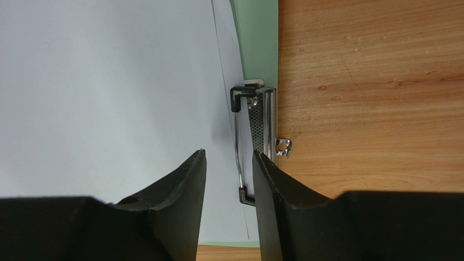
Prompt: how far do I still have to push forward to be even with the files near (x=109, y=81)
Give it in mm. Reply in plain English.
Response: Depth-wise, along the approach, the files near (x=109, y=81) lie in front of the fingers by 41 mm.

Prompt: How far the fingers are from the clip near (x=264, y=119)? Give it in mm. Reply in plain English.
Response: The clip near (x=264, y=119) sits 33 mm from the gripper's fingertips.

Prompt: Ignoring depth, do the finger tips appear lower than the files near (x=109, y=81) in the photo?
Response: Yes.

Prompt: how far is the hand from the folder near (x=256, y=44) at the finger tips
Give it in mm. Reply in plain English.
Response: Distance from the fingertips to the folder near (x=256, y=44): 70 mm.

